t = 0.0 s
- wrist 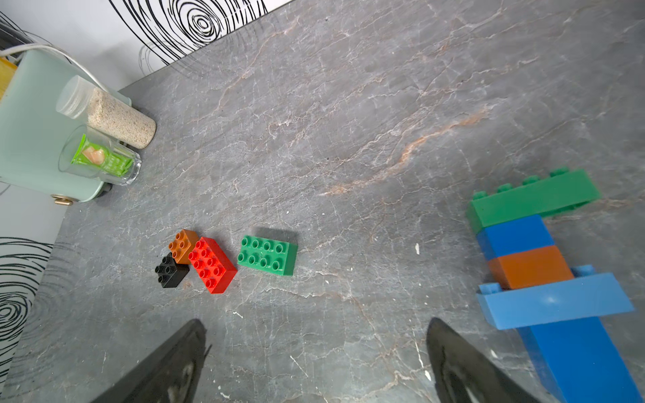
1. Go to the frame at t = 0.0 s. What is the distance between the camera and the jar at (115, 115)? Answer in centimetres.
40.1 cm
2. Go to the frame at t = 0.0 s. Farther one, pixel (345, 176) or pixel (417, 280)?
pixel (345, 176)
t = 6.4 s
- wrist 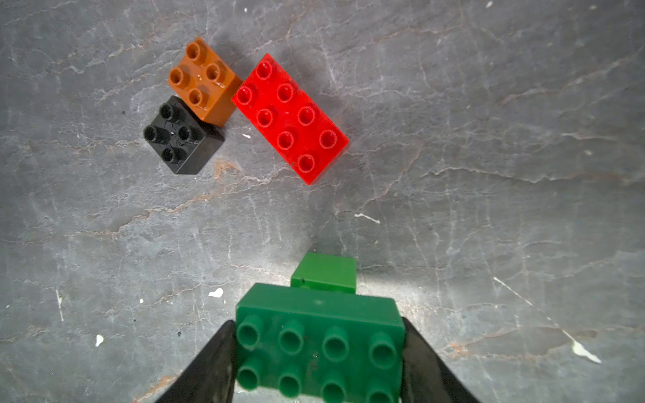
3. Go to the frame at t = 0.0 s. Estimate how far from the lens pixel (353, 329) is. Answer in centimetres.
20.5 cm
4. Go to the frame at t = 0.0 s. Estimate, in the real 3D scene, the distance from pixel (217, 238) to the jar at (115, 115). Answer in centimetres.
30.7 cm
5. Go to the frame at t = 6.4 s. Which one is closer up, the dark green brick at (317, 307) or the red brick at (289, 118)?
the dark green brick
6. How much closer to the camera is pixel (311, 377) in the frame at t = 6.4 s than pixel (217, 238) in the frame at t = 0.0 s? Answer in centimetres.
22.5 cm
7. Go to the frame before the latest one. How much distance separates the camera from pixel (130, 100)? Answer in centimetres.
50.8 cm
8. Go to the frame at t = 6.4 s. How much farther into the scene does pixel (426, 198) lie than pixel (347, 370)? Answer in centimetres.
5.1 cm
